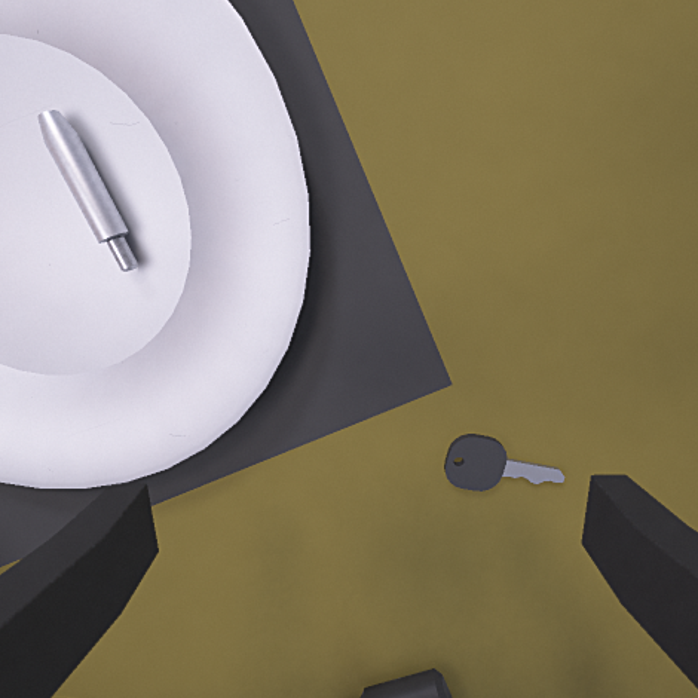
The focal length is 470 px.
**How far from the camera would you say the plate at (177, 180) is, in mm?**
153 millimetres.

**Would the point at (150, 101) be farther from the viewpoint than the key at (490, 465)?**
No.

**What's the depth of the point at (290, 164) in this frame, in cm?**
14.0 centimetres.

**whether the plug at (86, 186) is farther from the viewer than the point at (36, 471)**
No.

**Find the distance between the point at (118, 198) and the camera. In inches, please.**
6.1 inches.

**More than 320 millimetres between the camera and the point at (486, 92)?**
No.

